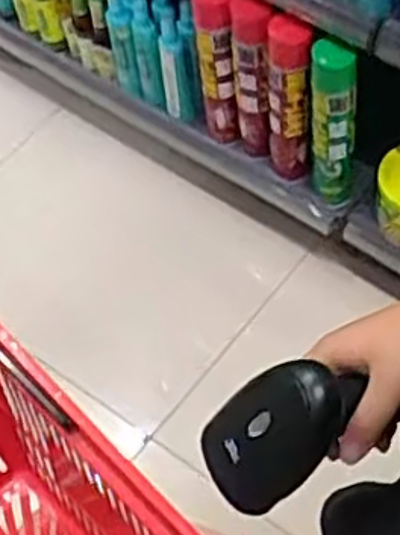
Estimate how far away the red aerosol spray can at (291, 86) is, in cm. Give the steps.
Edge pixels: (291, 16), (285, 180)
True size: about 24.4 cm
Size in pixels = sqrt((291 - 285)^2 + (180 - 16)^2) = 164 px
Focal length: about 920 px
Depth = focal length * true size / size in pixels = 920 * 24.4 / 164 = 136.9 cm
